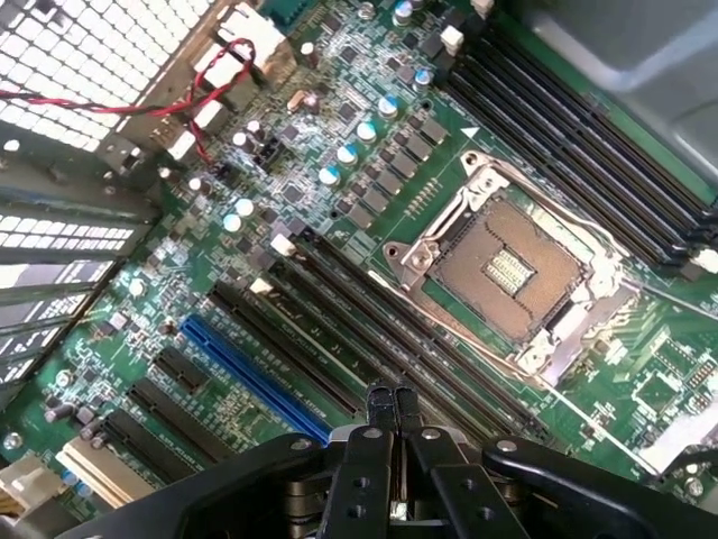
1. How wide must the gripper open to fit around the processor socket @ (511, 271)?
5.8 cm.
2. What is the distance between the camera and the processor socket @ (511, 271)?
20.6 cm.
